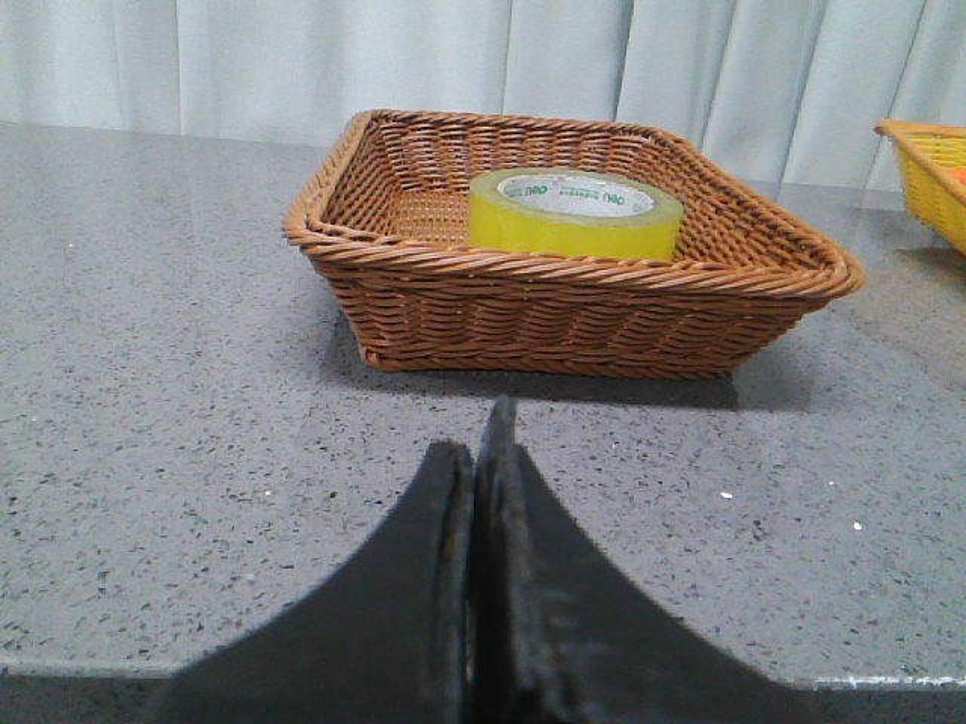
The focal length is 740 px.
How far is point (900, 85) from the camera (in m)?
0.756
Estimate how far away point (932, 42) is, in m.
0.738
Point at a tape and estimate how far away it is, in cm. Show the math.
Pixel: (524, 210)
Opposite edges: (470, 204), (681, 220)
Apparent span = √((681 − 470)² + (220 − 204)²) = 212 px
Real span ≈ 10.3 cm
Distance = focal length × real span ÷ apparent span = 740 × 10.3 ÷ 212 = 36.0 cm
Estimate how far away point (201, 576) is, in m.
0.210
